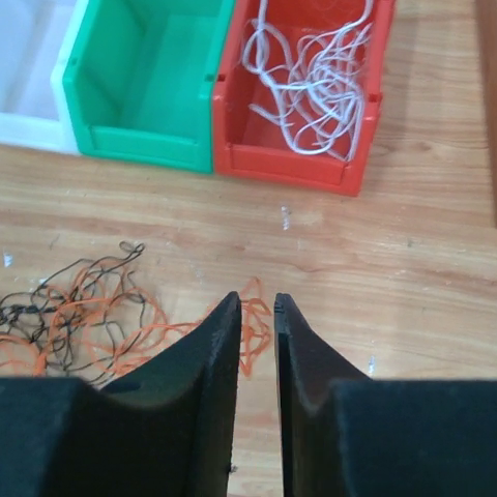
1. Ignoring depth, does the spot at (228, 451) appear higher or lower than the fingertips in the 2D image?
Lower
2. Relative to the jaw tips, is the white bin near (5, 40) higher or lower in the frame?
Higher
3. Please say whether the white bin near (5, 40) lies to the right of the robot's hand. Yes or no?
No
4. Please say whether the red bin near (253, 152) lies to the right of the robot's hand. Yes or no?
No
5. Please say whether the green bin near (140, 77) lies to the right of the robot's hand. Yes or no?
No
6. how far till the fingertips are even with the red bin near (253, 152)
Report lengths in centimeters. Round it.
Approx. 20 centimeters
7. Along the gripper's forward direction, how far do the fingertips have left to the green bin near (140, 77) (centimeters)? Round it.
Approx. 32 centimeters
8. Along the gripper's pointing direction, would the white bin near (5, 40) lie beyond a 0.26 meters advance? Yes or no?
Yes
